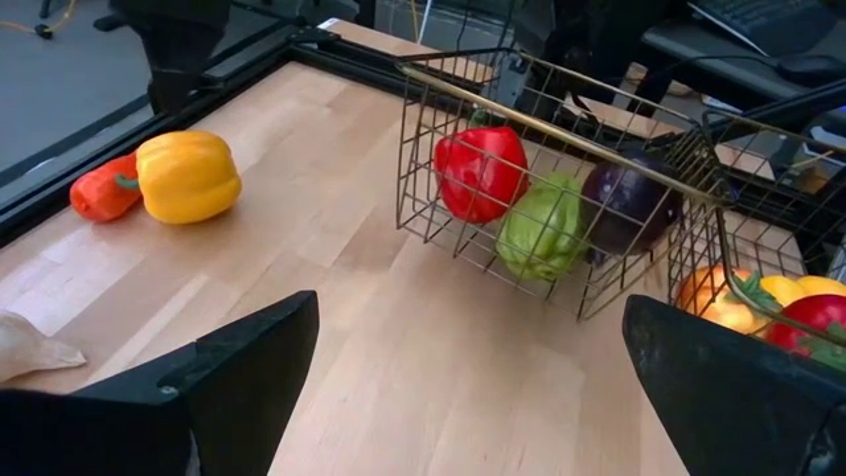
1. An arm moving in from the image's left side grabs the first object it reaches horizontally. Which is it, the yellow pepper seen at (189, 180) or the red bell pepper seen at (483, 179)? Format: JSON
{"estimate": "the yellow pepper"}
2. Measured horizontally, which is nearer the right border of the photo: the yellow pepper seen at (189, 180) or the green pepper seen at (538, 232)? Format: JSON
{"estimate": "the green pepper"}
